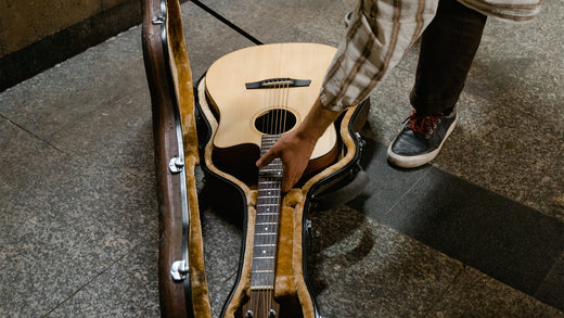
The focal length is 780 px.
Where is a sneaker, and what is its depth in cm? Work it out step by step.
Location: (421, 139)
Endpoints: (392, 163), (454, 111)
Span in pixels = √((454 − 392)² + (163 − 111)²) = 81 px
Physical span ≈ 23.1 cm
Distance = focal length × physical span / span in pixels = 780 × 23.1 / 81 = 222.4 cm
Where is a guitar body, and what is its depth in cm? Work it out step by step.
Location: (265, 102)
Endpoints: (218, 166), (309, 43)
Span in pixels = √((309 − 218)² + (166 − 43)²) = 153 px
Physical span ≈ 40.8 cm
Distance = focal length × physical span / span in pixels = 780 × 40.8 / 153 = 208.0 cm
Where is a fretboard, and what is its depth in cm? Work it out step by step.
Location: (267, 219)
Endpoints: (263, 289), (272, 135)
Span in pixels = √((272 − 263)² + (289 − 135)²) = 154 px
Physical span ≈ 35.4 cm
Distance = focal length × physical span / span in pixels = 780 × 35.4 / 154 = 179.3 cm
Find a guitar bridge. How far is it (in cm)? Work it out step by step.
Location: (278, 83)
Endpoints: (245, 85), (310, 81)
Span in pixels = √((310 − 245)² + (85 − 81)²) = 65 px
Physical span ≈ 17.6 cm
Distance = focal length × physical span / span in pixels = 780 × 17.6 / 65 = 211.2 cm
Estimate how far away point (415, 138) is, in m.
2.22
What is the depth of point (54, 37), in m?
2.60
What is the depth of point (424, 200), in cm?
211.1
